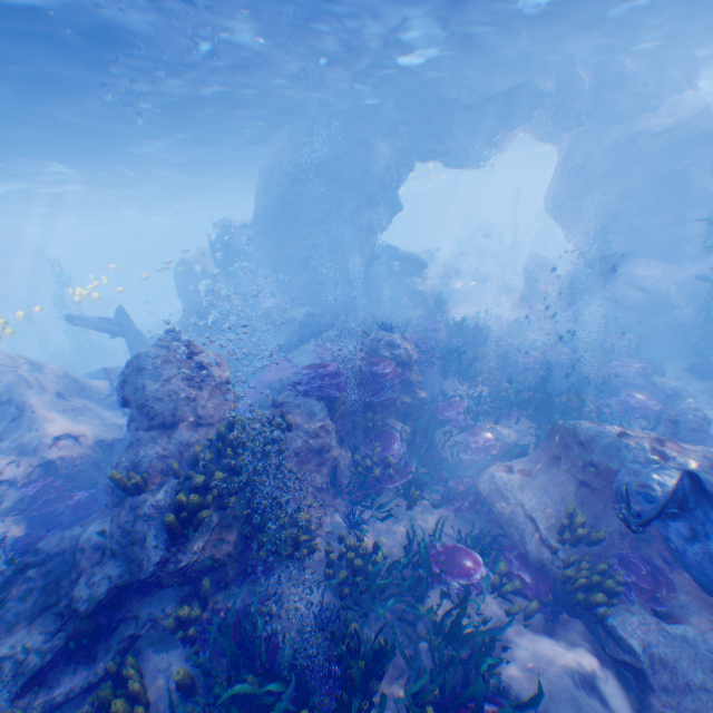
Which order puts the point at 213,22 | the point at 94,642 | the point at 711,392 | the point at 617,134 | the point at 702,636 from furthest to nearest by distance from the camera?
the point at 617,134, the point at 711,392, the point at 213,22, the point at 94,642, the point at 702,636

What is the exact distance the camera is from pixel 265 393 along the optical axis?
1347 cm

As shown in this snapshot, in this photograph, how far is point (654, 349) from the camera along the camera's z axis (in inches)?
619

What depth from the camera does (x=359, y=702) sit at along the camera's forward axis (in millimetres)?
4812

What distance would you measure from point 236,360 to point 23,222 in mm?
44718

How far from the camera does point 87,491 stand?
9.09 meters

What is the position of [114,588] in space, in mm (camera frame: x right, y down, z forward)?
(-3749, 3594, 5516)

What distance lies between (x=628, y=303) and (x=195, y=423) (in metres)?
20.0

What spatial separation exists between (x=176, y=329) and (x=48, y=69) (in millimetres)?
11548

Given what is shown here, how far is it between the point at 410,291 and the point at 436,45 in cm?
1199

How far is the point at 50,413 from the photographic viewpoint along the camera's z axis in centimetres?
997

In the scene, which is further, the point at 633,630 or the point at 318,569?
the point at 318,569

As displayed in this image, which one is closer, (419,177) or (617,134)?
(617,134)

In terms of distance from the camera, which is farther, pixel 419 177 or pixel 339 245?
pixel 419 177

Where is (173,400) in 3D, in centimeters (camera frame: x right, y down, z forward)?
(-368, 88, 715)

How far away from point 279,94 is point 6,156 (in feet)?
52.8

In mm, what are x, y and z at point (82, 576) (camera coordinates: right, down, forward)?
(-4363, 3510, 5688)

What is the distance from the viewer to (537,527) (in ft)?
22.5

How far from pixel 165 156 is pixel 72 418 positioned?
20.4 meters

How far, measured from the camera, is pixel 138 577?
5.43 m

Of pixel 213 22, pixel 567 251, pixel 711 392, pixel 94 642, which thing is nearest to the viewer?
pixel 94 642

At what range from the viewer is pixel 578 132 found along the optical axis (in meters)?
20.2

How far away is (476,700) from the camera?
451cm
